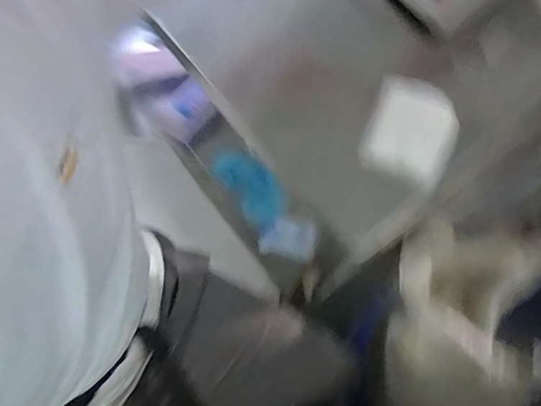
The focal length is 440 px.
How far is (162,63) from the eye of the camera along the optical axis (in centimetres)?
108.4

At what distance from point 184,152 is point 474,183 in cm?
64.0

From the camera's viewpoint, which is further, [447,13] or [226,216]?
[226,216]

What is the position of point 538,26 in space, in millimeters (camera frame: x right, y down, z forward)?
(343, -226, 563)

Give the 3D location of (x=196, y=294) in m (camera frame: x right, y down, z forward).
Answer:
(-0.112, 0.137, 0.661)

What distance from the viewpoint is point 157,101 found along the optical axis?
1.08 m

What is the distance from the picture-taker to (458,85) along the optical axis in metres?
0.55

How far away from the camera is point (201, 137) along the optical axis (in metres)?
1.07

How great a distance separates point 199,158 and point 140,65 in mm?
278

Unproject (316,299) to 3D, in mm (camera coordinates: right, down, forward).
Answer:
(101, 209, 956)

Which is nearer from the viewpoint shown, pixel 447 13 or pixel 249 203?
pixel 447 13

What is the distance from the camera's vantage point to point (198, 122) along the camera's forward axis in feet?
3.53

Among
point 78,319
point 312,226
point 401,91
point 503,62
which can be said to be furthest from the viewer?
point 312,226

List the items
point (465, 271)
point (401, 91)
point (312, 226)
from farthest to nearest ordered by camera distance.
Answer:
point (312, 226), point (465, 271), point (401, 91)

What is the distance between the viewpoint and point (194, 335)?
0.65m

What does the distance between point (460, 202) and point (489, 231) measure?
7.4 cm

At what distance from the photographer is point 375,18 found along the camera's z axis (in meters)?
0.56

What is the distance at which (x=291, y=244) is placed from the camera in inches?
39.02

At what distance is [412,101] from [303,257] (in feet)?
1.84

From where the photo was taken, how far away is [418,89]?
47.3cm

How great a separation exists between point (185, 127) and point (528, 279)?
80.3cm

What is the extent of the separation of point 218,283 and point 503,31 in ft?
1.80

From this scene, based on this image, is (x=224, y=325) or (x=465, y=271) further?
(x=465, y=271)
